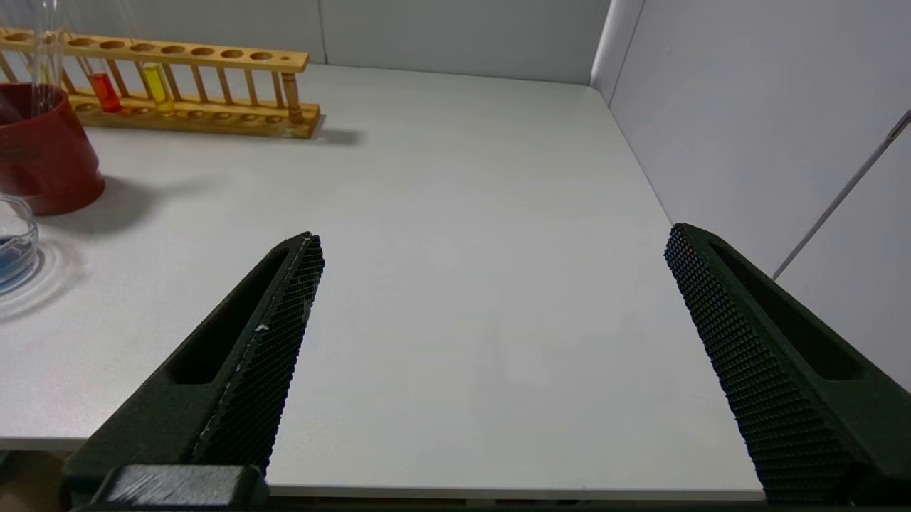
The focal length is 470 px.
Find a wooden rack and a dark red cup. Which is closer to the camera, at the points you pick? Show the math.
Wooden rack: pixel (229, 114), depth ≈ 53.2 cm
Dark red cup: pixel (48, 158), depth ≈ 38.8 cm
Comparison: 38.8 < 53.2
Answer: dark red cup
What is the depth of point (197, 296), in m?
0.36
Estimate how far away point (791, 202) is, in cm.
33.5
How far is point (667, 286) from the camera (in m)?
0.42
